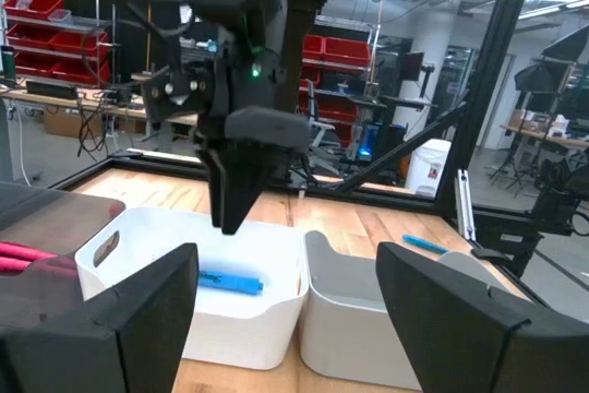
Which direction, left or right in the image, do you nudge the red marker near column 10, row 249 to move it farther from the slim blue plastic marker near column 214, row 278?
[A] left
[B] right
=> [A]
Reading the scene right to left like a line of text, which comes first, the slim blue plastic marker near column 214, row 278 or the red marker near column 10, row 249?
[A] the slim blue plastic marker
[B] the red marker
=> [A]
